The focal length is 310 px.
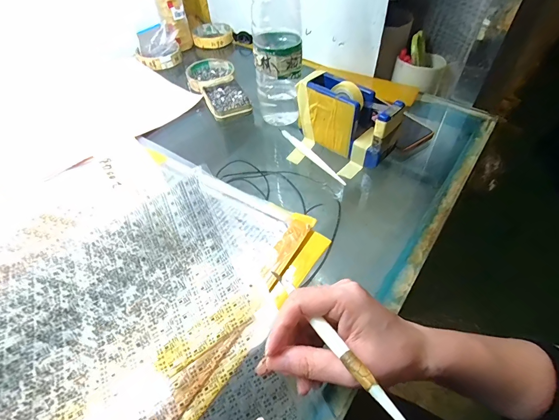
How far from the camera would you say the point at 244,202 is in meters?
0.372

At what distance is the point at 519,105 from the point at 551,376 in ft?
2.905

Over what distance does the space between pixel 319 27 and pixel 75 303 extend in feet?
1.837

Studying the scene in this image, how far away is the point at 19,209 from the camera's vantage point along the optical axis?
14.91 inches

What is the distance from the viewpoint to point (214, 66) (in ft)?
1.956

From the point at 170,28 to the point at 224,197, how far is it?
469mm

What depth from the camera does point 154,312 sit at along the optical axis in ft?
0.942

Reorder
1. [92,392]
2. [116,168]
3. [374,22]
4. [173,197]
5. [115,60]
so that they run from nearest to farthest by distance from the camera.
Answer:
[92,392] < [173,197] < [116,168] < [374,22] < [115,60]

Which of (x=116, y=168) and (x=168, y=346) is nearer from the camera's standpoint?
(x=168, y=346)

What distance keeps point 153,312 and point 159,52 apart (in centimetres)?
52.8

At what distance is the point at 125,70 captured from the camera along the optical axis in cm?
59.0

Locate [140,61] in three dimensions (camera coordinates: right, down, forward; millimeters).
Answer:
(-263, -283, 619)

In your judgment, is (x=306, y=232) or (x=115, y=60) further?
(x=115, y=60)

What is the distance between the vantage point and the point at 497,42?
0.436 metres

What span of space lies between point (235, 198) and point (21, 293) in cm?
22.1

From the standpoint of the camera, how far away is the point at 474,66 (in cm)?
47.3

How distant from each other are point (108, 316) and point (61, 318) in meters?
0.041

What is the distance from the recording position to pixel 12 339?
283mm

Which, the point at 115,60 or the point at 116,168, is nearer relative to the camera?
the point at 116,168

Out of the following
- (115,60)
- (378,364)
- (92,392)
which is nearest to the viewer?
(378,364)

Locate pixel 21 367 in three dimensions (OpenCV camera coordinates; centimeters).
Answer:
(-20.8, 12.7, 26.7)

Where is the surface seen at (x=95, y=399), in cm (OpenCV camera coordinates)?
(-13.9, 14.5, 24.9)

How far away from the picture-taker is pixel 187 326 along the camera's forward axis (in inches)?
10.55
